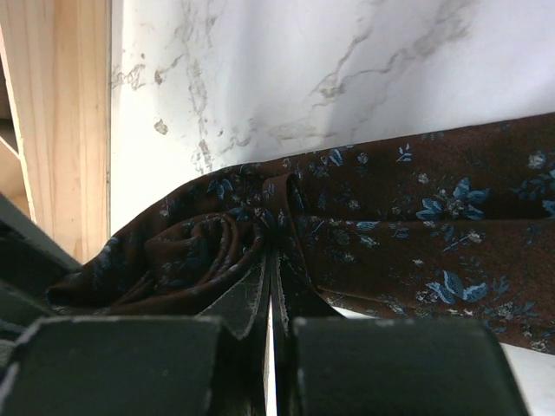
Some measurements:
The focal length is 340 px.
<question>The spot at pixel (114, 135) closer than the spot at pixel (465, 149)? Answer yes or no.</question>
<answer>no</answer>
<question>If I drew a straight line from the spot at pixel (12, 303) to the spot at pixel (465, 149), how long would it be?</question>
<answer>approximately 11.4 cm</answer>
<question>how far is it the spot at pixel (225, 19) to the spot at pixel (127, 76)</question>
<answer>approximately 8.0 cm</answer>
